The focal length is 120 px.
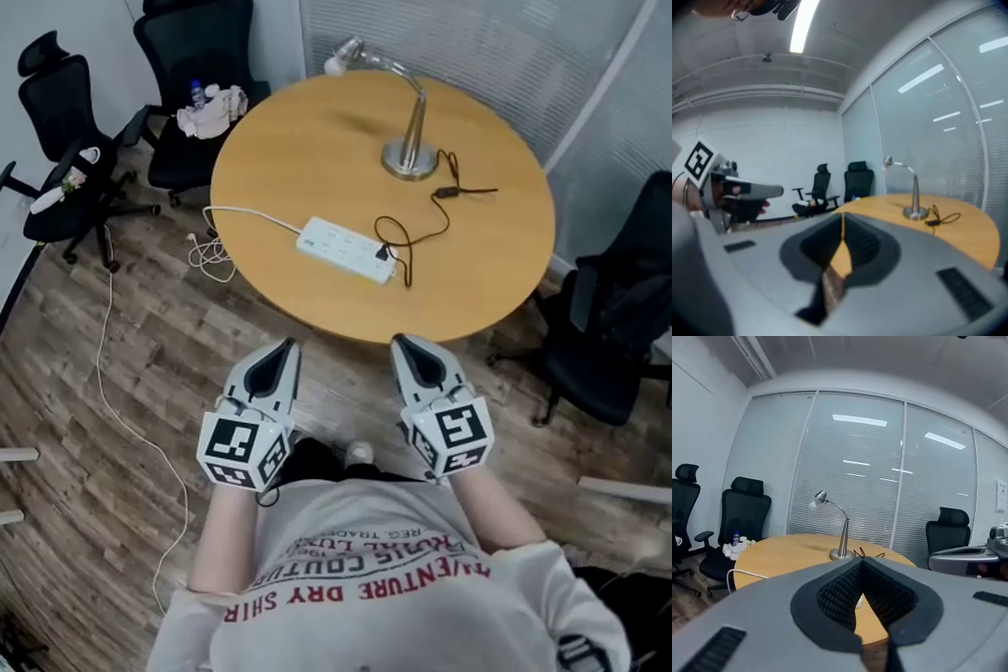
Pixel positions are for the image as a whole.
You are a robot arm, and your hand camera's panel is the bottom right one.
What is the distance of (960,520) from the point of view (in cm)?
83.8

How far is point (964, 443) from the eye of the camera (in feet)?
3.304

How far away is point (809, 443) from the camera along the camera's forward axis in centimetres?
125.1

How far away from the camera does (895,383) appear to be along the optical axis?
1.103m

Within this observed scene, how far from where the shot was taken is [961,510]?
33.61 inches

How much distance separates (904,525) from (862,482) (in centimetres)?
61.2

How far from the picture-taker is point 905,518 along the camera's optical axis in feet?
3.723

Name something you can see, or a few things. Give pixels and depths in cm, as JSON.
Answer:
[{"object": "lamp", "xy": [844, 541], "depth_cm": 71.0}]

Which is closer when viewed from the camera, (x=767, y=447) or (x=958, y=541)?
(x=958, y=541)

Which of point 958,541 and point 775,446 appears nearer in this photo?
point 958,541

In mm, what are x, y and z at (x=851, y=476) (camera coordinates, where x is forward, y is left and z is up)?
(1199, -114, 273)

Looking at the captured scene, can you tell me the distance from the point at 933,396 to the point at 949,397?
32.5cm

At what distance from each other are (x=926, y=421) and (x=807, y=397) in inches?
58.54

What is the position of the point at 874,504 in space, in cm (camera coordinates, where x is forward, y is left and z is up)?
(117.6, -33.1, -0.6)

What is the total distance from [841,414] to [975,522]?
2.099 m

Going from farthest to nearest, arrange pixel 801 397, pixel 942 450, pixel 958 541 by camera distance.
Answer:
pixel 801 397 > pixel 942 450 > pixel 958 541

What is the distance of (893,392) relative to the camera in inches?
43.85

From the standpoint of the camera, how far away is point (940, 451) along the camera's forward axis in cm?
106.4
